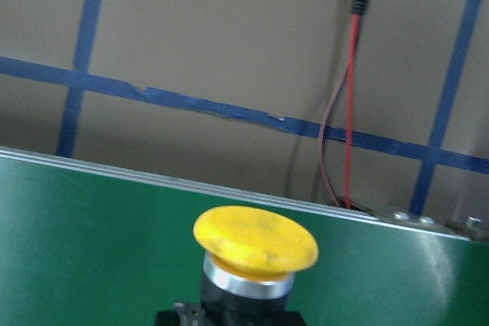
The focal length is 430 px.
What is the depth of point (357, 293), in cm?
22.3
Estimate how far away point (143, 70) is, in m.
0.265
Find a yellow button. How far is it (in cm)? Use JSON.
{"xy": [256, 241], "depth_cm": 14.2}
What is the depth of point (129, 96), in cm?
26.7
